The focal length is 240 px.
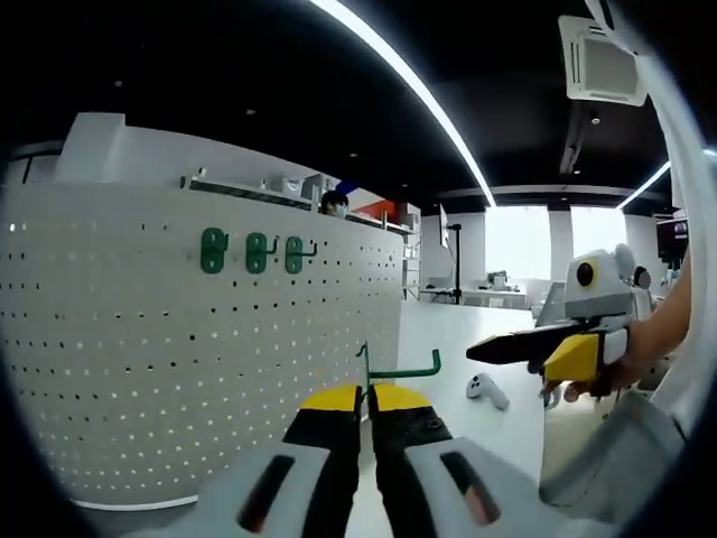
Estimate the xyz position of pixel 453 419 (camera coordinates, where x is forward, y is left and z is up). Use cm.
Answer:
(39.3, -18.7, -29.9)

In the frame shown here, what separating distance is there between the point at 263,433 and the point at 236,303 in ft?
0.584

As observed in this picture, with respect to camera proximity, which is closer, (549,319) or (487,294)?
(549,319)

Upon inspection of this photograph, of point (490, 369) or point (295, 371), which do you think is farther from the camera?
point (490, 369)

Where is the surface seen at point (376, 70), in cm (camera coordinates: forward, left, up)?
(164.8, -14.6, 195.3)

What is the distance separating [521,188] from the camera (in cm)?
396.4

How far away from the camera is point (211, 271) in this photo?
0.650 feet

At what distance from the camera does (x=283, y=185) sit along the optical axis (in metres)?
2.440

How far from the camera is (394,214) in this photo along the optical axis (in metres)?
4.776

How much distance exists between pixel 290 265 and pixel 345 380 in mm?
214

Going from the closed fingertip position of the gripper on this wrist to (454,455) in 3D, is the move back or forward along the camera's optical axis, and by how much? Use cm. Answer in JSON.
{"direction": "back", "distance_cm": 7.7}

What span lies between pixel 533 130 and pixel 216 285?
3843 millimetres

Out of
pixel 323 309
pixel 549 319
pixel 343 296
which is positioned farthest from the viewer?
pixel 549 319

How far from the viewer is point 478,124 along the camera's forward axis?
2.426m

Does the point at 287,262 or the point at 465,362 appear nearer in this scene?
the point at 287,262

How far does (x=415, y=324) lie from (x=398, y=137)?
265.8 cm

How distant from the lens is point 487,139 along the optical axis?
2.706 metres

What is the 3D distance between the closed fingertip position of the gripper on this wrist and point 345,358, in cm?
25.3

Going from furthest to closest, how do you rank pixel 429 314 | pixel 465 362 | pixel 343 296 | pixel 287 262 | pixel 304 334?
pixel 429 314, pixel 465 362, pixel 343 296, pixel 304 334, pixel 287 262

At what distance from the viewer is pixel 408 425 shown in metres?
0.066

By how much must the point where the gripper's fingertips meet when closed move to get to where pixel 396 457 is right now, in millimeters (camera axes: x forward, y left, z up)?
(-74, -12, 0)

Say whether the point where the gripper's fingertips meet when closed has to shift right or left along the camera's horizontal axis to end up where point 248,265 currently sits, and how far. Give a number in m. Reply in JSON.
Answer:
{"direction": "left", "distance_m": 0.118}

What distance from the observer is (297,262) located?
283 mm

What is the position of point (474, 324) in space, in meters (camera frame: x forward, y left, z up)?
(1.209, -0.634, -0.286)

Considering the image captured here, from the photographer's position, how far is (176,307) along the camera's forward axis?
16.9cm

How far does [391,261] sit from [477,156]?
12.455 feet

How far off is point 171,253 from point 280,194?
2.499 meters
